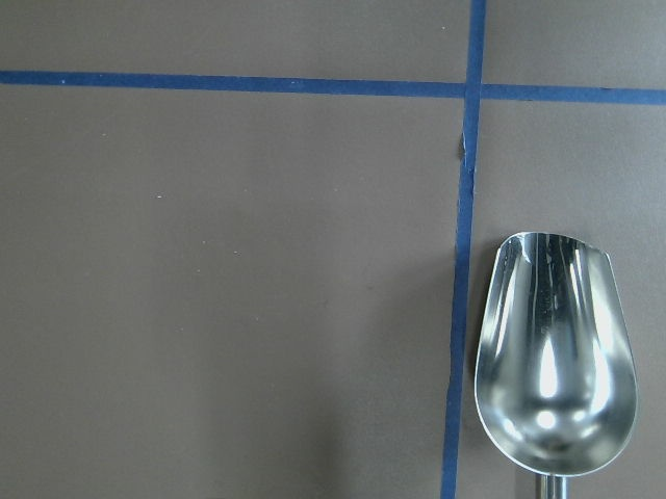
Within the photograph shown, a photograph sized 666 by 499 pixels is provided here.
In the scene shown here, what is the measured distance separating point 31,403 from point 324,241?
0.805 ft

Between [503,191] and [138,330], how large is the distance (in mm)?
272

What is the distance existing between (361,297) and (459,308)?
0.07 metres

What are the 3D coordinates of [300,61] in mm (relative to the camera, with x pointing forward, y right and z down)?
(330, -23, -128)

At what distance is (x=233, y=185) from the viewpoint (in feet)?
1.10

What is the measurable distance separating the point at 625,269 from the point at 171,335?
0.32 meters

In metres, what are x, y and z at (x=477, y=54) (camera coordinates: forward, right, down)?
(0.322, 0.096, -0.130)

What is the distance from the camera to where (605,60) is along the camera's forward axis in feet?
1.04

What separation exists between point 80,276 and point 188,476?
16.4cm

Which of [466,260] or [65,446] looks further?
[65,446]

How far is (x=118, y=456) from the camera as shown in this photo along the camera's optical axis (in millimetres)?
348

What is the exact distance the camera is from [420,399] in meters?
0.33

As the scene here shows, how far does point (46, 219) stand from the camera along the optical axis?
1.132 feet

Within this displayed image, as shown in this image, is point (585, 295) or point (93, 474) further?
point (93, 474)

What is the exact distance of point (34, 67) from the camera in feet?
1.12

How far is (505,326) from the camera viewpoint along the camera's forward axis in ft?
1.04

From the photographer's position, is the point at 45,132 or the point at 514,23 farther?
the point at 45,132

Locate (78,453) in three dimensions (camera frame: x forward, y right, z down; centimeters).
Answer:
(35.0, -18.7, 15.0)

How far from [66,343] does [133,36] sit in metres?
0.22

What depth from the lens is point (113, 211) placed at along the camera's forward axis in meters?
0.34

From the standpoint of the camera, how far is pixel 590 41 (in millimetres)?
318
